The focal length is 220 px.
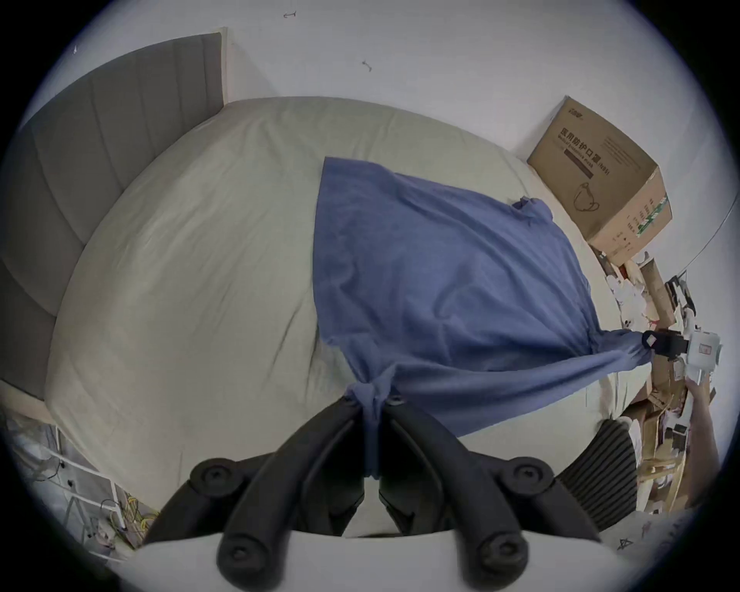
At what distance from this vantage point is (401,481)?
68 millimetres

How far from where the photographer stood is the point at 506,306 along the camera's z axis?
0.861 feet

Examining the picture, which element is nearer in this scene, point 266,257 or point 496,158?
point 266,257

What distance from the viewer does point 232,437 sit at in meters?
0.146

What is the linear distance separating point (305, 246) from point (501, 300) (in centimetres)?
26.7

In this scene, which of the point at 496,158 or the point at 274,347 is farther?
the point at 496,158

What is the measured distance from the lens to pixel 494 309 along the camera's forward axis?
10.23 inches

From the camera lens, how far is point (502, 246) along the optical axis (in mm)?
334

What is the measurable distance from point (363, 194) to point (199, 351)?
0.308 m

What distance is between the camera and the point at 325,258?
0.252 metres

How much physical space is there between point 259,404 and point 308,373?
5.6 cm

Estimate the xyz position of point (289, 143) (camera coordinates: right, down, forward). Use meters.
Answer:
(-0.175, -0.333, 0.377)

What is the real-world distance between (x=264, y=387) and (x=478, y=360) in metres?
0.226

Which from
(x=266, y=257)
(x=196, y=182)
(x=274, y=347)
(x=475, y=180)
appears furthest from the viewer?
(x=475, y=180)

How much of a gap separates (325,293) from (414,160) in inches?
15.48

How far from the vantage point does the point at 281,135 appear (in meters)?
0.392

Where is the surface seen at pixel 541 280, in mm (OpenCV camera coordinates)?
(319, -31, 329)

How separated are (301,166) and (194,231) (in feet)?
0.704

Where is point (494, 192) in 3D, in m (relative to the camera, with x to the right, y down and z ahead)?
(0.308, -0.259, 0.450)

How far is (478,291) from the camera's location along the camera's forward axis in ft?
0.889

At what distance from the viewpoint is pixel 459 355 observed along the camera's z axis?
22.4cm

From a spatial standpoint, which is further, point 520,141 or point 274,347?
point 520,141

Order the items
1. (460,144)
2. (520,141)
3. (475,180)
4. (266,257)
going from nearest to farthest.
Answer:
1. (266,257)
2. (475,180)
3. (460,144)
4. (520,141)
